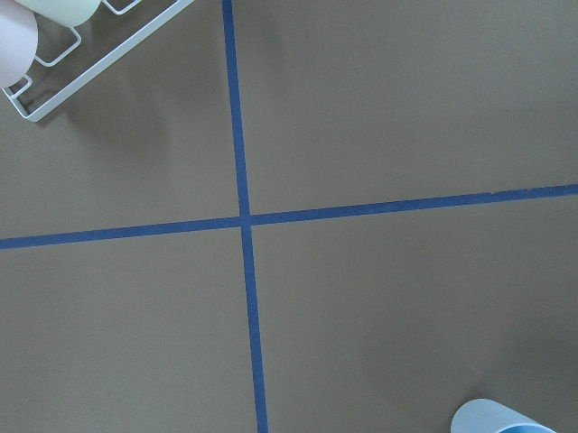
(1) From the camera, how far is point column 19, row 415? Roughly is fine.
Solution: 41 centimetres
(2) From the camera, how far is point column 40, row 350? Roughly is fine.
Solution: 41 centimetres
(3) From the camera, how far is point column 251, row 93? Roughly is fine.
Solution: 41 centimetres
(4) From the camera, how far is point column 157, row 400? Roughly is fine.
Solution: 40 centimetres
